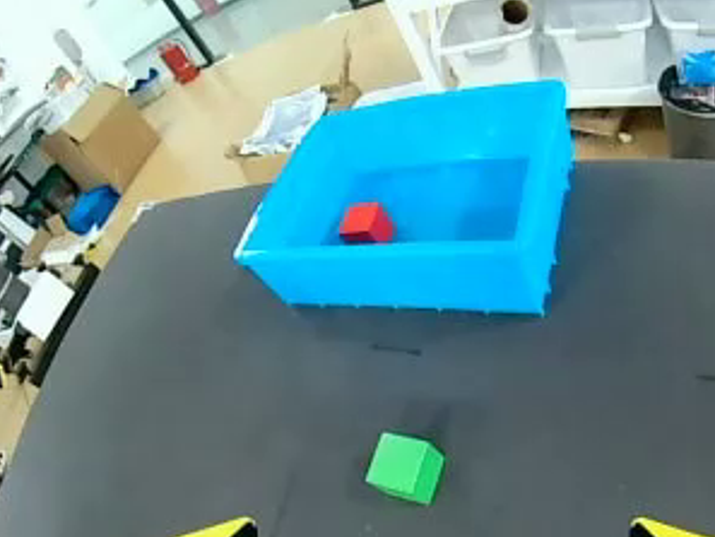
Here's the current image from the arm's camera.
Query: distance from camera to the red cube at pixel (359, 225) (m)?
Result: ~0.39 m.
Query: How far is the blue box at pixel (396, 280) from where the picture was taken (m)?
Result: ~0.33 m.
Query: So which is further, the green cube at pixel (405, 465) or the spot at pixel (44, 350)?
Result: The spot at pixel (44, 350).
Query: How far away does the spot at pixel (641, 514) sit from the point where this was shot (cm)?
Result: ~20 cm.
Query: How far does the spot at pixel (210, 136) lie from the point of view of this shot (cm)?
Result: ~285 cm.
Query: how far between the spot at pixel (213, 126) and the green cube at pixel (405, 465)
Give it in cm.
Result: ~300 cm.
